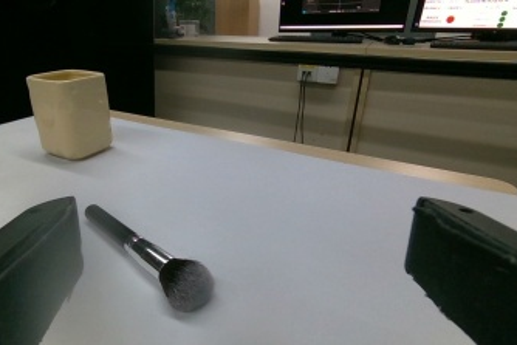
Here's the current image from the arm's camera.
What's the cup at pixel (68, 96)'s width? Use m. 0.098 meters
Which one is more in the foreground, the cup at pixel (68, 96) or the makeup brush at pixel (184, 277)? the makeup brush
How far is it from the makeup brush at pixel (184, 277) over to the cup at pixel (68, 96)? Use m. 0.312 meters
